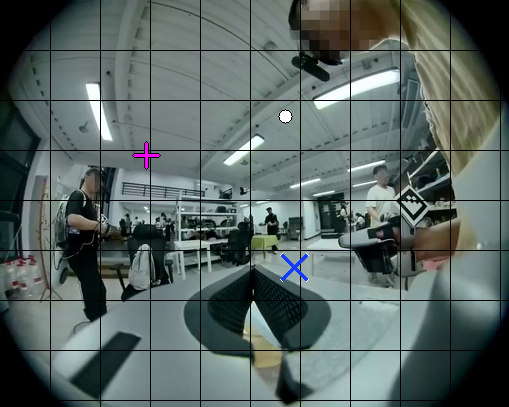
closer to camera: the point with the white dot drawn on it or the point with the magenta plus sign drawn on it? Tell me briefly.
I'd say the point with the white dot drawn on it.

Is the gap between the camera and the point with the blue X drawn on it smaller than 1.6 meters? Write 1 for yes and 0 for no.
0

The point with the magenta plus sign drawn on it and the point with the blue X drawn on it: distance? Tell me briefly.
Roughly 4.78 meters.

